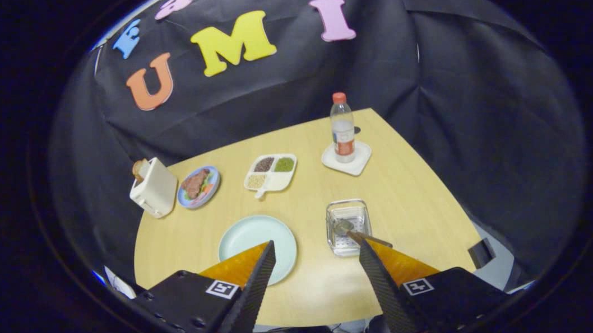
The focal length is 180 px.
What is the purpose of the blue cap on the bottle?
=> The bottle's cap is red, not blue; it closes the bottle.
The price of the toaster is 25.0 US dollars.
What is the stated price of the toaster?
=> 25.0 US dollars
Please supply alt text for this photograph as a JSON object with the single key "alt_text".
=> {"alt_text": "Fisheye view of a robotic gripper above a wooden table set with dishes, a toaster and a bottle, with colourful letters on a dark backdrop."}
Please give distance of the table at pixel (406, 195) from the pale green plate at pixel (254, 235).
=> 386 millimeters
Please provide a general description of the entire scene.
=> A light wooden table stands before a dark fabric backdrop decorated with large colourful letters. On the table are a white toaster, plates, a divided dish, a clear container and a bottle. Two gripper fingers with orange parts and black-and-white markers extend into view from the bottom.
